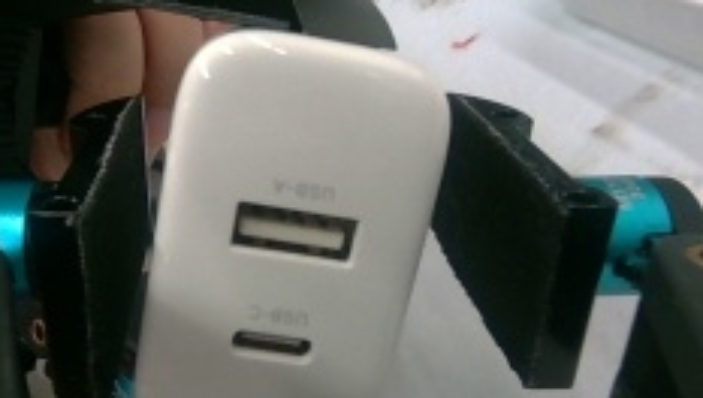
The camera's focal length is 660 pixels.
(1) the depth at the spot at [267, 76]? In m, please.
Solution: The depth is 0.077 meters.
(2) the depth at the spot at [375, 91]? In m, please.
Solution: The depth is 0.081 meters.
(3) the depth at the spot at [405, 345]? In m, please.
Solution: The depth is 0.209 meters.
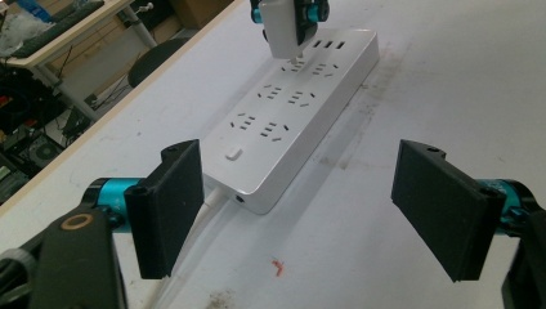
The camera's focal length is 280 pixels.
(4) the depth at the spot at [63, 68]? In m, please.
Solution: The depth is 1.594 meters.
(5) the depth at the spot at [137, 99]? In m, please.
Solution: The depth is 0.433 meters.
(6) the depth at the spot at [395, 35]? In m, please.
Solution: The depth is 0.316 meters.
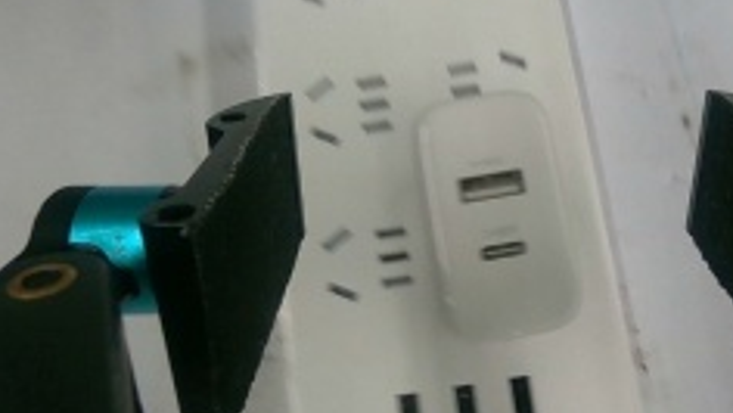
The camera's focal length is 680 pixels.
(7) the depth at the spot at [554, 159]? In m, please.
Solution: The depth is 0.175 meters.
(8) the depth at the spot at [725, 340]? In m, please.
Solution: The depth is 0.188 meters.
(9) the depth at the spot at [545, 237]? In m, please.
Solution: The depth is 0.172 meters.
